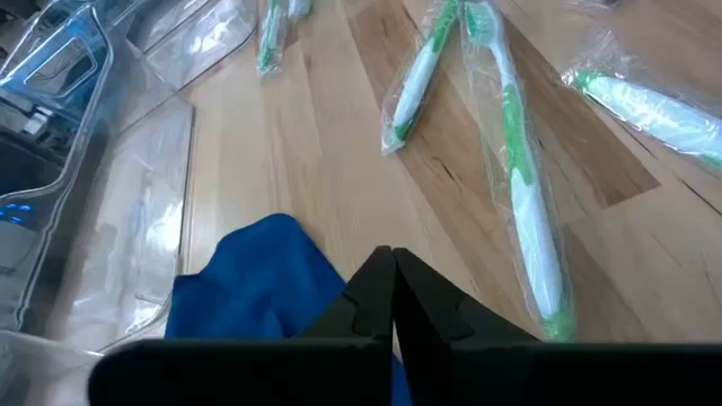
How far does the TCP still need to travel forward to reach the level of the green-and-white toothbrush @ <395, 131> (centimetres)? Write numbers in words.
Eleven centimetres.
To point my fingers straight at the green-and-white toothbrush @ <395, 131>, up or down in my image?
Up.
